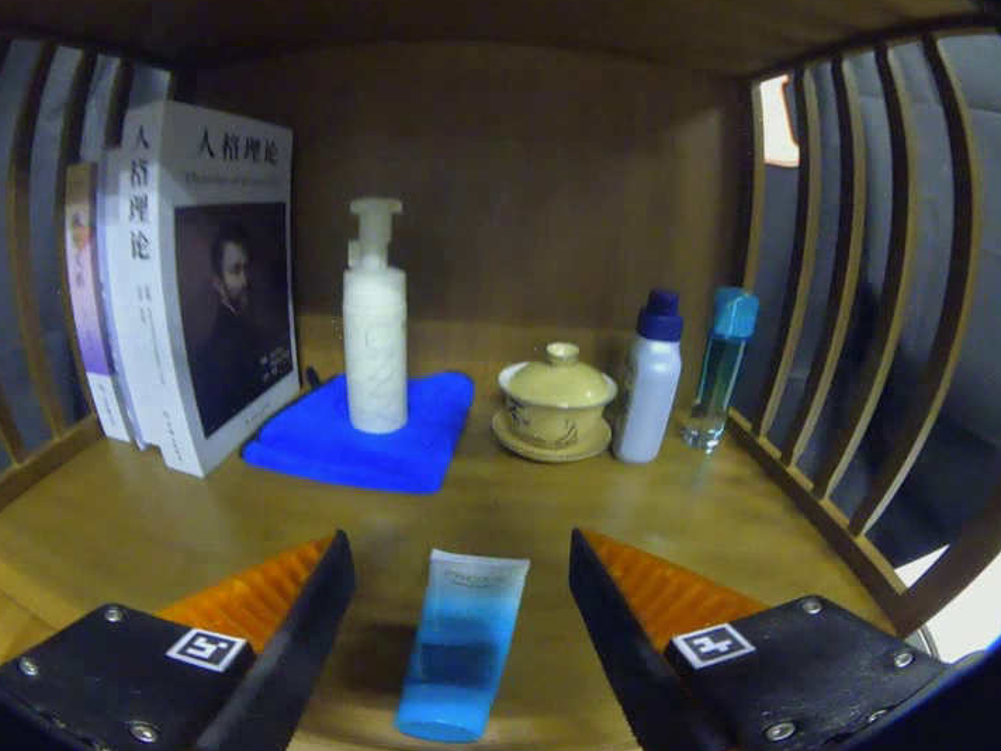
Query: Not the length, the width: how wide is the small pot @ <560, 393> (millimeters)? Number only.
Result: 75
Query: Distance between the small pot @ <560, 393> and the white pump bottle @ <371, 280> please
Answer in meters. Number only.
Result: 0.144
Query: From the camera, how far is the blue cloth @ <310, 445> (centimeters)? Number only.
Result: 28.0
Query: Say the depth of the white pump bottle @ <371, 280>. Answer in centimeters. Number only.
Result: 28.6
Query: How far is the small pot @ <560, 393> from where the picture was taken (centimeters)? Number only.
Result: 28.3
